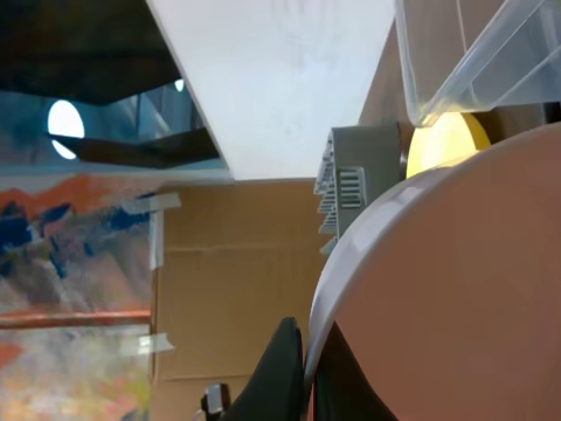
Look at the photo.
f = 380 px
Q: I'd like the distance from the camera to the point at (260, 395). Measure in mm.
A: roughly 61mm
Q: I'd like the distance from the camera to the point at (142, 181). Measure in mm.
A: roughly 1243mm
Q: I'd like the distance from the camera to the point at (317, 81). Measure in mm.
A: roughly 720mm
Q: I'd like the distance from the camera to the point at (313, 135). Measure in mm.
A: roughly 951mm
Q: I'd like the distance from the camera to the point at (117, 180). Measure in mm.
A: roughly 1242mm
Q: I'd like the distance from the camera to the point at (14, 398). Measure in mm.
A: roughly 1103mm
